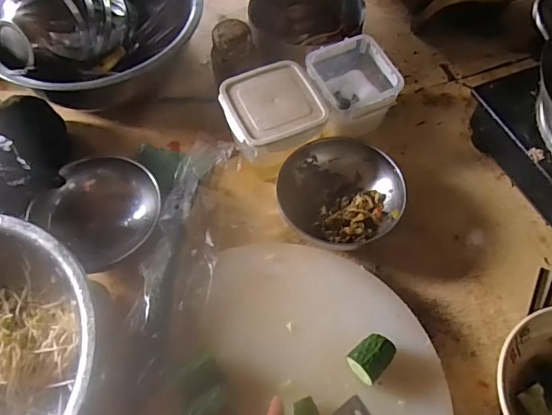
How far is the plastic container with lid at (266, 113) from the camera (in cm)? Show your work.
Edges: (228, 78), (280, 164)
Actual span ≈ 15.1 cm
Span in pixels = √((280 - 228)² + (164 - 78)²) = 100 px
Focal length ≈ 470 px
Distance = focal length × actual span / span in pixels = 470 × 15.1 / 100 = 71.0 cm
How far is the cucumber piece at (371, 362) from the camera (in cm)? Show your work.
Edges: (389, 340), (355, 374)
Actual span ≈ 5.5 cm
Span in pixels = √((389 - 355)² + (374 - 340)²) = 48 px
Distance = focal length × actual span / span in pixels = 470 × 5.5 / 48 = 53.9 cm
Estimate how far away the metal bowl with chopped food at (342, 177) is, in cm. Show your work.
Edges: (276, 193), (406, 193)
Actual span ≈ 18.8 cm
Span in pixels = 406 - 276 = 130 px
Distance = focal length × actual span / span in pixels = 470 × 18.8 / 130 = 68.0 cm
